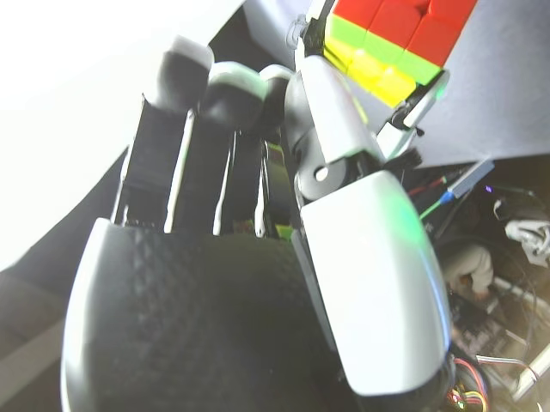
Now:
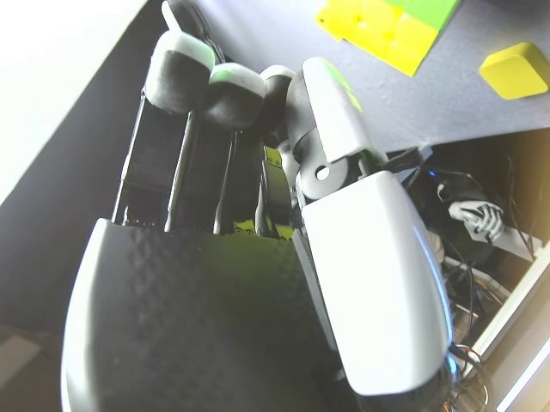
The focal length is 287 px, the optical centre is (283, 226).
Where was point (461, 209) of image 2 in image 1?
[519, 229]
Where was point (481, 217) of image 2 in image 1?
[542, 239]
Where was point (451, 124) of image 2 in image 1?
[516, 138]
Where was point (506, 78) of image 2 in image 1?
out of view
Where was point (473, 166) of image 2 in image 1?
[537, 184]
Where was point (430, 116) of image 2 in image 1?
[493, 129]
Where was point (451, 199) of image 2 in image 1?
[509, 217]
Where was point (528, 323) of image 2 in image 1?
out of view
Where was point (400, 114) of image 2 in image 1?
[460, 126]
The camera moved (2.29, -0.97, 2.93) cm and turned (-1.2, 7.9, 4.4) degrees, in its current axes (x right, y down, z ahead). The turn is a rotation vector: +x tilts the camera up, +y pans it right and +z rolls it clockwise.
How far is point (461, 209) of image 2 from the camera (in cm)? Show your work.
In image 1: (519, 229)
Lens distortion: too large to triangulate
Depth ~ 137.6 cm
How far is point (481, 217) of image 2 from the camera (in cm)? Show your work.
In image 1: (542, 239)
Lens distortion: too large to triangulate
Depth ~ 125.7 cm
